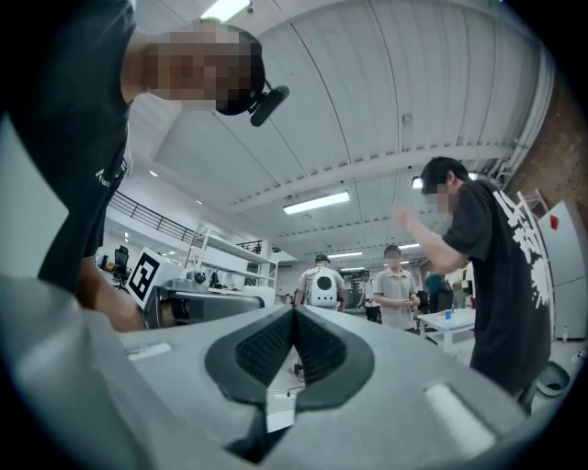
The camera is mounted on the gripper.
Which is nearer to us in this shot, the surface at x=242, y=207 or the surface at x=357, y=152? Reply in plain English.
When the surface at x=242, y=207 and the surface at x=357, y=152 are compared by distance to the camera, the closer is the surface at x=357, y=152.
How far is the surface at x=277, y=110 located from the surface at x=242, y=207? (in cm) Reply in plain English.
As the crow flies, the surface at x=277, y=110 to the surface at x=242, y=207 is 209cm.
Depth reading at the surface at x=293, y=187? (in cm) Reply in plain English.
In camera coordinates, the surface at x=293, y=187 has a depth of 238cm.
